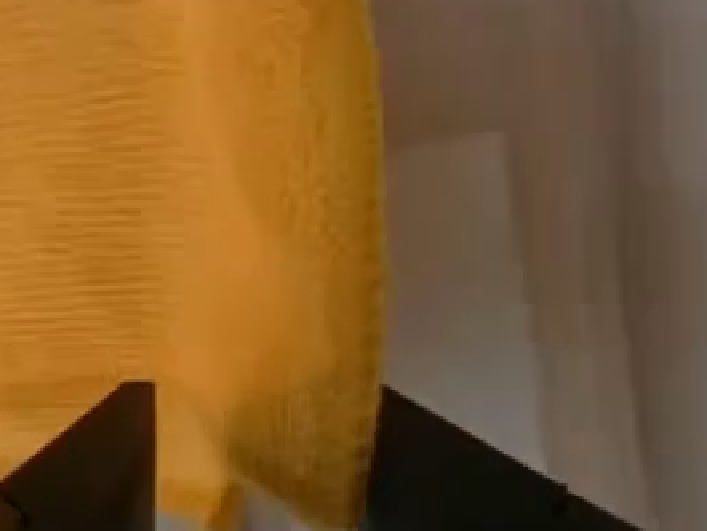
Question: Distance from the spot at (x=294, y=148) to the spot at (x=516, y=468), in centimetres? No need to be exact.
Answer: About 5 centimetres.

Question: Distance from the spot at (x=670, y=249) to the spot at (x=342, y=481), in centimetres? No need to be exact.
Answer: About 6 centimetres.

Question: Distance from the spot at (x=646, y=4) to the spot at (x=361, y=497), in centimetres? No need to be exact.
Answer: About 7 centimetres.

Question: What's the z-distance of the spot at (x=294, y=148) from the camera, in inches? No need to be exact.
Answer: About 4 inches.

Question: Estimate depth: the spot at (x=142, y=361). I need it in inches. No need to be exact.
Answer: About 5 inches.

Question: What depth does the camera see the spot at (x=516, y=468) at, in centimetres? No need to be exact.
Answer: About 8 centimetres.

